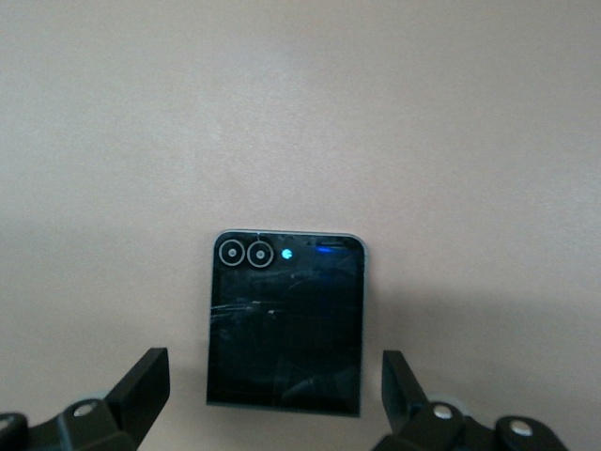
### How much farther forward along the tool axis is the small squarish black phone @ [286, 324] than the fingertips? Use a full sentence.
Moving straight along its axis, the tool tip reaches the level of the small squarish black phone @ [286, 324] after 0.8 cm.

### Sideways distance, fingertips to the small squarish black phone @ [286, 324]? Use a full sentence.
The lateral move that lines the hand up with the small squarish black phone @ [286, 324] is 0.3 cm to the right.

### Estimate the vertical offset, in the tool frame, from the end-effector axis to the small squarish black phone @ [286, 324]. Use a full sentence.
From the hand camera's perspective, the small squarish black phone @ [286, 324] is offset from the gripper centerline by 1.3 cm up.

